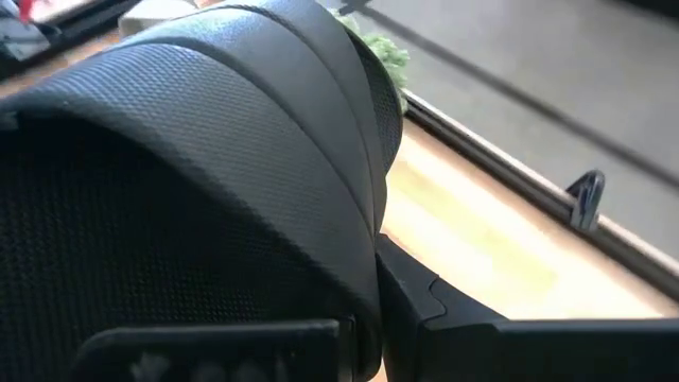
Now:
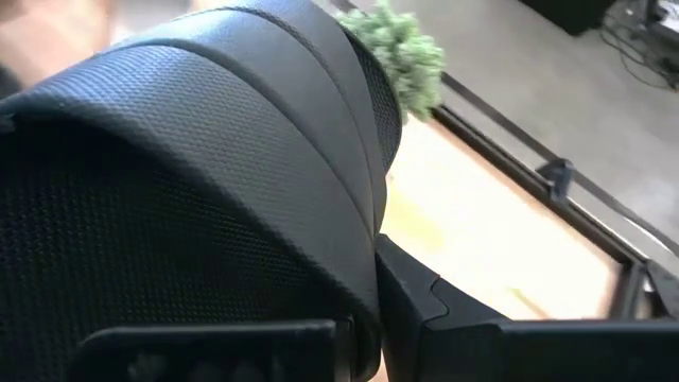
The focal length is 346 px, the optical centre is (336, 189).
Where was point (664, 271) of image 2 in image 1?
out of view
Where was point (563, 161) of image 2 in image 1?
[594, 174]
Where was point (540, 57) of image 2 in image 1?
[655, 68]
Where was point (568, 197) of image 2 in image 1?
[600, 223]
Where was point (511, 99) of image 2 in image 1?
[613, 119]
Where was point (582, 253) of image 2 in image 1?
[627, 299]
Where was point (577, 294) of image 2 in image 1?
hidden
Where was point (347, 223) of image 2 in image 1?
moved
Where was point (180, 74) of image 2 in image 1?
moved
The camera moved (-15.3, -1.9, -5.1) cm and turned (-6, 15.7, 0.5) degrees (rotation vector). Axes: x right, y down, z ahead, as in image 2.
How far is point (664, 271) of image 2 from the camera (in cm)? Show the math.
Same point in image 1: out of view, so can't triangulate
Estimated depth: about 47.3 cm
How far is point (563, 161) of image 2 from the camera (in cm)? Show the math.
Same point in image 1: (594, 174)
Lens distortion: small
Corrected for the turn = (594, 174) rotated by (6, -15.7, -0.5) degrees = (470, 140)
Shift in x = 470 - 563 = -93 px
Pixels from centre = 470 - 336 = 134 px
Depth = (focal length * move right - pixels from centre * move ahead) / shift = (346 * (-15.3) - 134 * (-5.1)) / (-93) = (-5293.8 - (-683.4)) / (-93) = -4610.4 / (-93) = 49.6 cm
